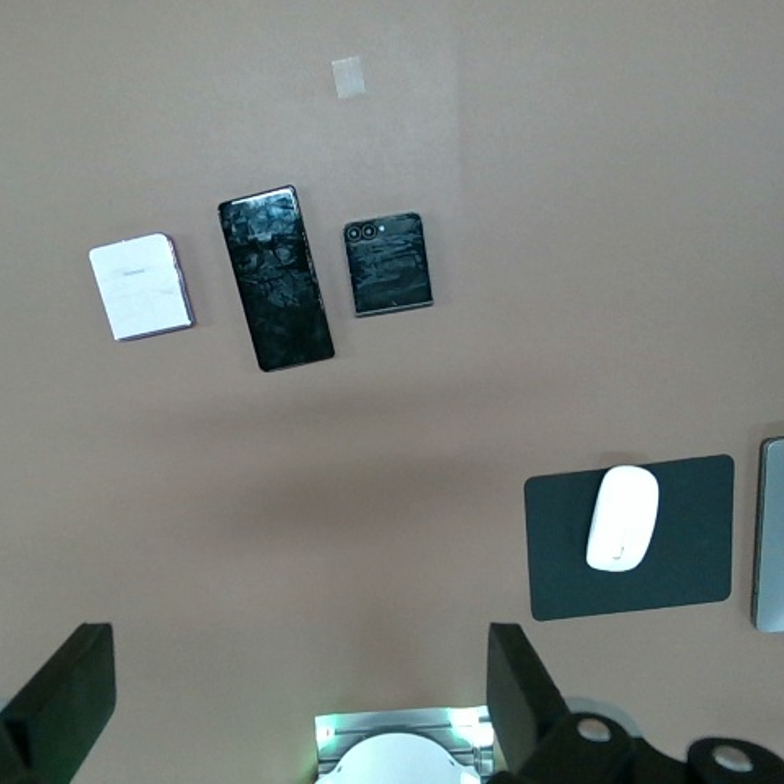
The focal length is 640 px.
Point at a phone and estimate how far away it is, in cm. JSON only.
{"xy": [262, 224], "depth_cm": 56.0}
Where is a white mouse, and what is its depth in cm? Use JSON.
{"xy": [628, 497], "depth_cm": 61.6}
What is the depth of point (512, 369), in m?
0.60
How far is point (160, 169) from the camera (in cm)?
56.0
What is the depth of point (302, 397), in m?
0.61
